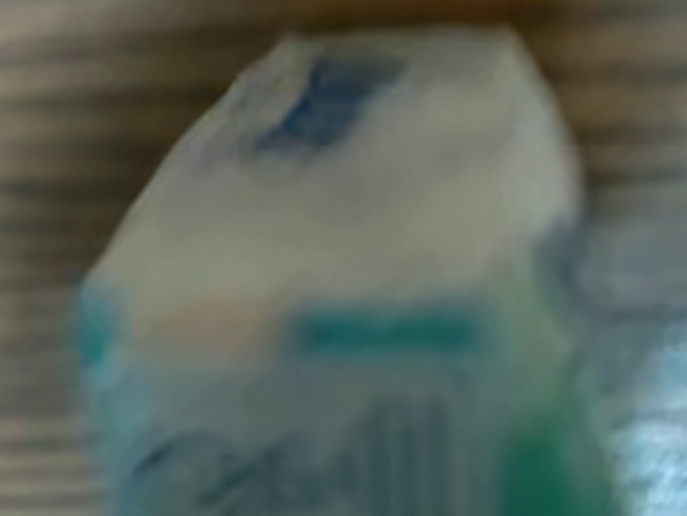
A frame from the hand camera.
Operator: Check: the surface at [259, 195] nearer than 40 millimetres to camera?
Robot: No
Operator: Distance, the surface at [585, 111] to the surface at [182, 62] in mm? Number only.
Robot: 38
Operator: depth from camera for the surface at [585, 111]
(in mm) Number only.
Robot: 95
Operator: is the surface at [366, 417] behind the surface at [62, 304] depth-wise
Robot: No
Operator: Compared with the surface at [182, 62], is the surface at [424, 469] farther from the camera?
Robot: No
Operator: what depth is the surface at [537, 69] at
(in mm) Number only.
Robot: 94
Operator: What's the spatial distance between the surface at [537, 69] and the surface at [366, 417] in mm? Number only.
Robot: 41
